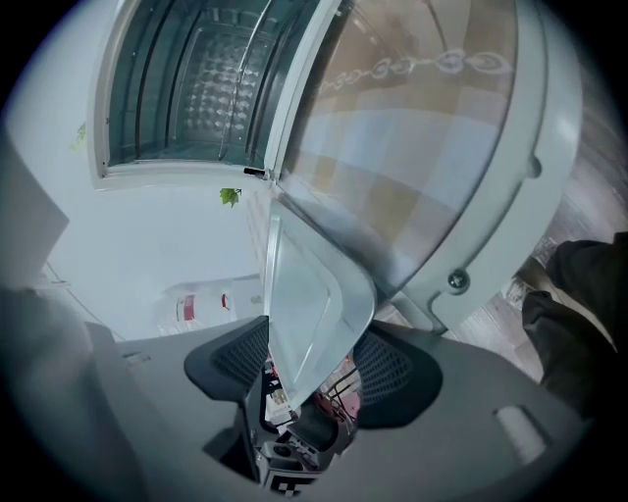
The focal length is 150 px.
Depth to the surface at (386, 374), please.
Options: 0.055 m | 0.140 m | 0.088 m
0.055 m
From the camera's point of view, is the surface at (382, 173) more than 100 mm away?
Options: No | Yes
No
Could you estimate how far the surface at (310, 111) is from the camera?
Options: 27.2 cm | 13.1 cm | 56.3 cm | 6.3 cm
13.1 cm
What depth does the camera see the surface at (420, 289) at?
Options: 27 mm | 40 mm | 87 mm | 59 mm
59 mm
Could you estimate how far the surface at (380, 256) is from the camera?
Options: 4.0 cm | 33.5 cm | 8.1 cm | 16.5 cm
8.1 cm
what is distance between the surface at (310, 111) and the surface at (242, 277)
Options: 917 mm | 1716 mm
917 mm
